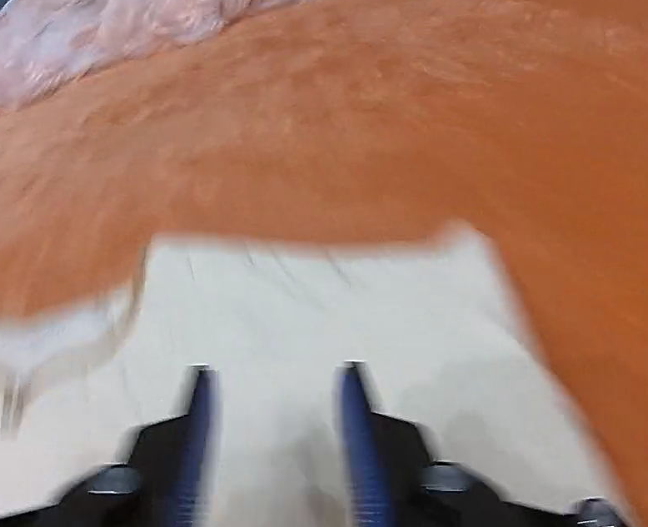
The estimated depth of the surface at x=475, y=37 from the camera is 58.4 centimetres.
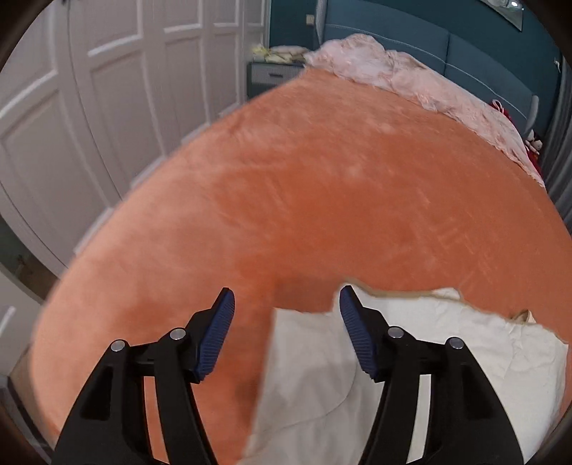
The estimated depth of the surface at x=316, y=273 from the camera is 21.8 centimetres.
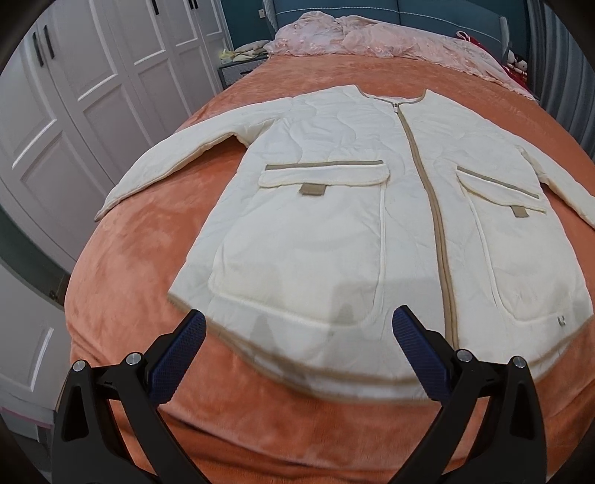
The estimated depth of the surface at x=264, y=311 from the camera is 17.3 centimetres.
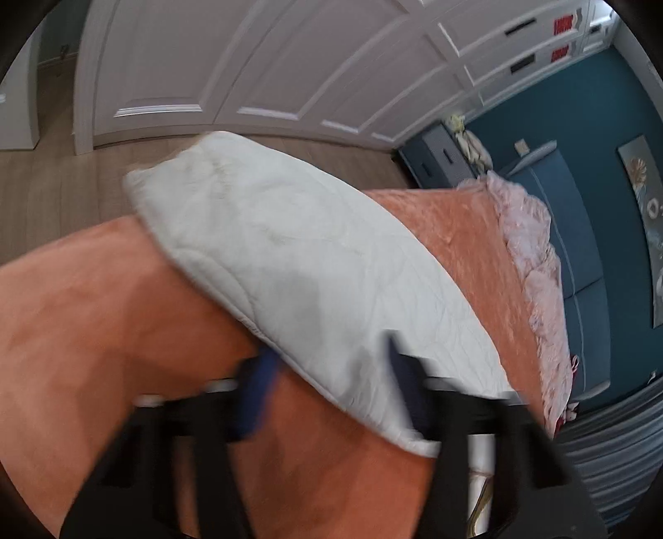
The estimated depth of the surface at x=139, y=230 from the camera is 9.6 centimetres.
